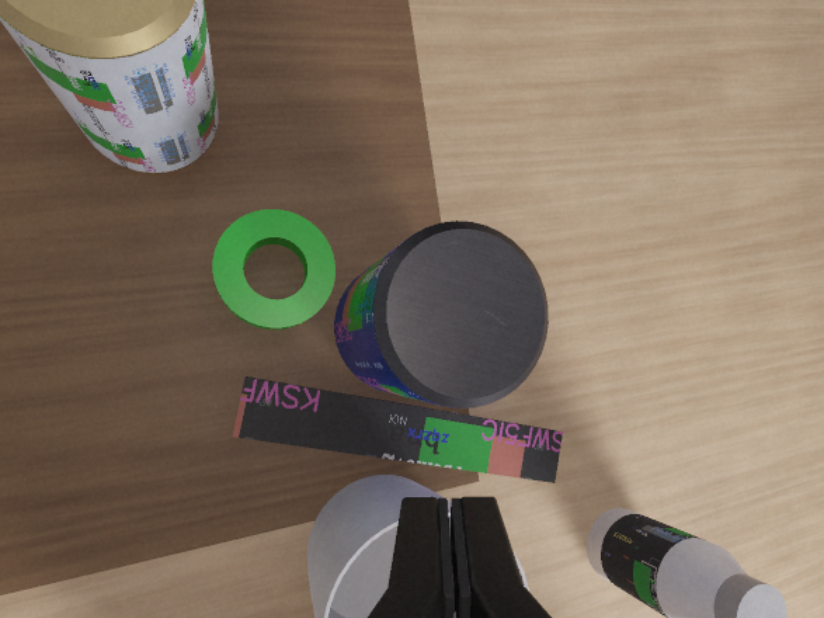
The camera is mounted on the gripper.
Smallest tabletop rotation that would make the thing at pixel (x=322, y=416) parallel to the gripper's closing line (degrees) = 11
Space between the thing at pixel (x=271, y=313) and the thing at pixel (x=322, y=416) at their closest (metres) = 0.027
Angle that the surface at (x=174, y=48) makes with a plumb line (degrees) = 0
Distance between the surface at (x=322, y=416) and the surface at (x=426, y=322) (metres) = 0.112
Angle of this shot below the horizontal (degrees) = 73
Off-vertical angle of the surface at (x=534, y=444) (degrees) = 90
